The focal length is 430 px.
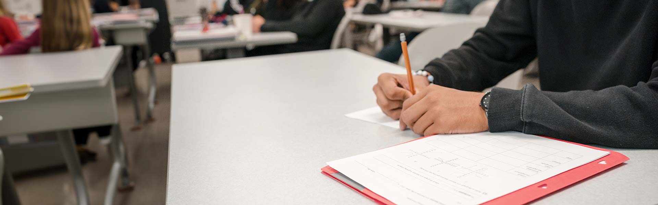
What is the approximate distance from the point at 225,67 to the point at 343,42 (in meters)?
2.34

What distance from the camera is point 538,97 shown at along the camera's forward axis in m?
0.63

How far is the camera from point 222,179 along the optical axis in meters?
0.56

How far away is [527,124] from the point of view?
635mm

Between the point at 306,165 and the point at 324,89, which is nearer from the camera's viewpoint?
the point at 306,165

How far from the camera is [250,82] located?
1.17 meters

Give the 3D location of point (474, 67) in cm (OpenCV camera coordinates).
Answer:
(34, -8, 100)

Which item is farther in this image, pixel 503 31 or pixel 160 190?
pixel 160 190

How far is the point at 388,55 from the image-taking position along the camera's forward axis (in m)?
2.79

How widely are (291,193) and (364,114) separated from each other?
13.9 inches

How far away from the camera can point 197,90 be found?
43.3 inches

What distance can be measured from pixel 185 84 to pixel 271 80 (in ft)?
0.76

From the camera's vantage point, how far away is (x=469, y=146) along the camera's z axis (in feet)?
1.98

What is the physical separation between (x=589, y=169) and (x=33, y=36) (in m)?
2.41

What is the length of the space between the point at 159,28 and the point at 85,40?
14.1 feet

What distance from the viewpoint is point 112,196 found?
1.83 meters

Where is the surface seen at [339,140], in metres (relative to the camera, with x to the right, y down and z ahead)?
(0.02, 0.06, 0.70)

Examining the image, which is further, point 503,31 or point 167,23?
point 167,23

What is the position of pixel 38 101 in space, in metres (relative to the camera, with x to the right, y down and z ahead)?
(-0.91, 0.00, 1.36)

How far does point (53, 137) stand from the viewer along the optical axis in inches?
92.7

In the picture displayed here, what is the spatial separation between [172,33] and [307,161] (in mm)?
6196

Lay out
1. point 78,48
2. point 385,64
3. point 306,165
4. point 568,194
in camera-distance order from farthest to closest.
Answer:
point 78,48 > point 385,64 > point 306,165 > point 568,194

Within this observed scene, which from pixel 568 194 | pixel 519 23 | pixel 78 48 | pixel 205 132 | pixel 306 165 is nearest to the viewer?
pixel 568 194
